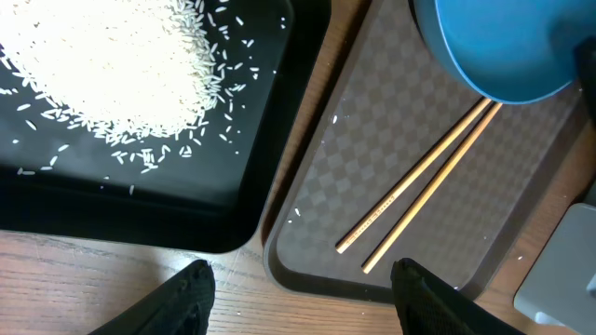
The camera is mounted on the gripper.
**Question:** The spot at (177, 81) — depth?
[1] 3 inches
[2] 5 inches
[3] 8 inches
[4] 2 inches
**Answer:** 3

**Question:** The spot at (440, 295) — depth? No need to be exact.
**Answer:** 3 inches.

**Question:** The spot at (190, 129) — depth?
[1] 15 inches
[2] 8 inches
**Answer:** 2

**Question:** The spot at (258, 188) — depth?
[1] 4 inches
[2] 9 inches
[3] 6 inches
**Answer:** 2

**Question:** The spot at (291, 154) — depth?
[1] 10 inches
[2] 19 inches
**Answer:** 1

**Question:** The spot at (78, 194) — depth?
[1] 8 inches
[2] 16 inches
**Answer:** 1

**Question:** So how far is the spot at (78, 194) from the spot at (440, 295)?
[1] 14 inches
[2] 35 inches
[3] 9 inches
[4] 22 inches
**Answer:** 3

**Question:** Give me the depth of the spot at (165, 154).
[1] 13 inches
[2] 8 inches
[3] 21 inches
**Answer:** 2

